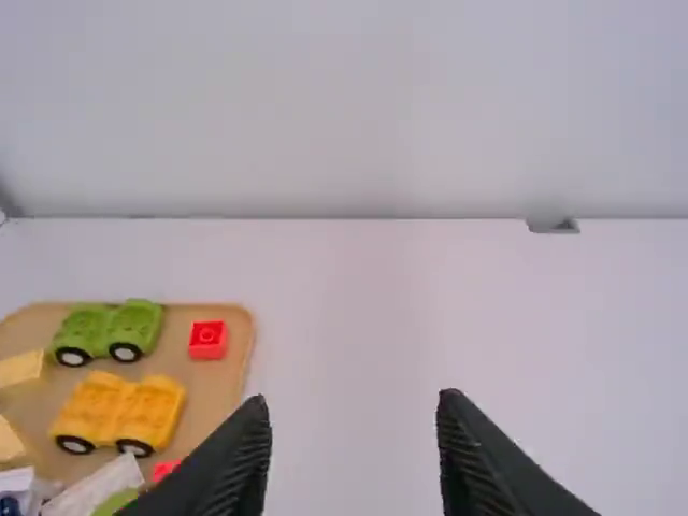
Where would you grab the pale yellow block at <23, 368>, its left or right side, to pull it out toward the nearest side edge of the image?
=> left
Relative to the small red block at <209, 333>, is the camera's pointing error a leftward one?
=> no
Which would be the incorrect pick if the instruction was 'take the one on the left in this view', the small red block at <209, 333> or the pale yellow block at <23, 368>?
=> the small red block
